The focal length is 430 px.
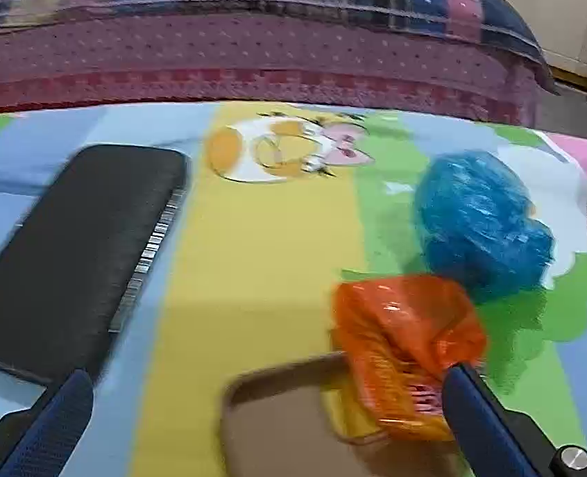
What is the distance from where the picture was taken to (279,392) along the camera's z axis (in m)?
0.16

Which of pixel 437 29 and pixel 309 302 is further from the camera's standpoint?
pixel 437 29

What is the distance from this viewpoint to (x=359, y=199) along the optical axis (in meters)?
0.25

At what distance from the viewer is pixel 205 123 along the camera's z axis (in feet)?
0.96

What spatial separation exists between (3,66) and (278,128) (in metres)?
1.03

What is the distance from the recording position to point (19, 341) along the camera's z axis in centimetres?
14.9

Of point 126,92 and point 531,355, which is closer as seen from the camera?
point 531,355

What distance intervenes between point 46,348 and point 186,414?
0.209 ft

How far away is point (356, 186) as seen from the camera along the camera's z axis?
0.26 metres

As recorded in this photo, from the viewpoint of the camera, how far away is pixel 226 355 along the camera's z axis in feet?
0.56

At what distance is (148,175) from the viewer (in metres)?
0.23

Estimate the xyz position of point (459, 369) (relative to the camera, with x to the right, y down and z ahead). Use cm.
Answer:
(4.4, 3.4, 10.3)

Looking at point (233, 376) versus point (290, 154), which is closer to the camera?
point (233, 376)

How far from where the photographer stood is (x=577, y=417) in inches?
5.96

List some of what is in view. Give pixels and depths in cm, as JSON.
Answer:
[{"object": "orange wrapper", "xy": [403, 349], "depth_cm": 15.7}]

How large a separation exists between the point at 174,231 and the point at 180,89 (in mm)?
834

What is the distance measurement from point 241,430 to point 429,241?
0.362 feet

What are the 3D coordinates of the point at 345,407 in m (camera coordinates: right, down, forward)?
(0.021, 0.064, 0.155)
